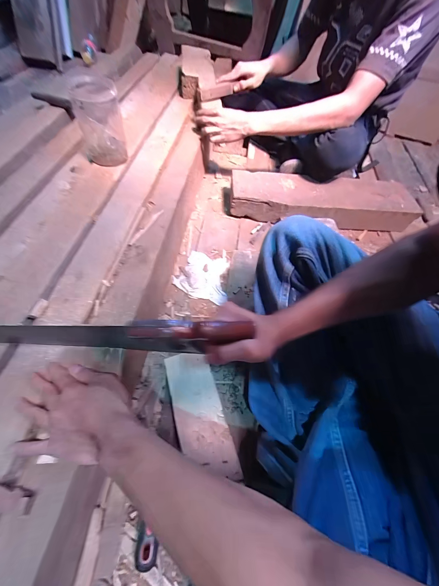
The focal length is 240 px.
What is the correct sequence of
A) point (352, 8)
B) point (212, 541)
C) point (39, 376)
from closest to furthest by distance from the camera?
point (212, 541) → point (39, 376) → point (352, 8)

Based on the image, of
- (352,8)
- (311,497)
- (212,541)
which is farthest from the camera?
(352,8)

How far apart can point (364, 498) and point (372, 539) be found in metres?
0.030

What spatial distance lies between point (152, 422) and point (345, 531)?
316 mm

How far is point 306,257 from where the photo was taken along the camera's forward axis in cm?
34.2

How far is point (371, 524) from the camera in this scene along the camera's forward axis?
0.231 metres

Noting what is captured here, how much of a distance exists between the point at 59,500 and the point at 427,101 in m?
1.728

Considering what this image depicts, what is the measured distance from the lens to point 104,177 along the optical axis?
0.591 metres

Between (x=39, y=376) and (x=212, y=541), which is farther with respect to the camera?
(x=39, y=376)

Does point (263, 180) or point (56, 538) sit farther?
point (263, 180)

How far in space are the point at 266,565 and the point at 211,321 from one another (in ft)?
0.643

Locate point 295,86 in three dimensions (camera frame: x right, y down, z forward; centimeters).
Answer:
(29.0, -78.6, 90.5)

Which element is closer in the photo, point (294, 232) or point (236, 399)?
point (294, 232)

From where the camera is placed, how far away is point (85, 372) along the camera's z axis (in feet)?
1.045

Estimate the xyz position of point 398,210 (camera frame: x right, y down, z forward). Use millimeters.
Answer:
(541, -248, 716)

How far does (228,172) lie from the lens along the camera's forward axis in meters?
0.861

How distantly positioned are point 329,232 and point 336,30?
80.7 cm

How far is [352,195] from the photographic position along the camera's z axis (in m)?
0.717

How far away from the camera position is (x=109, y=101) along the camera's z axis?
1.717 feet

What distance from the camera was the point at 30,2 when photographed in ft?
3.550

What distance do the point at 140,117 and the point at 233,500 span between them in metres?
1.022

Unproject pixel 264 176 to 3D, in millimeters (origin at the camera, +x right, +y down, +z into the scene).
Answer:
(135, -349, 714)

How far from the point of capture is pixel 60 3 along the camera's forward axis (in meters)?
1.191
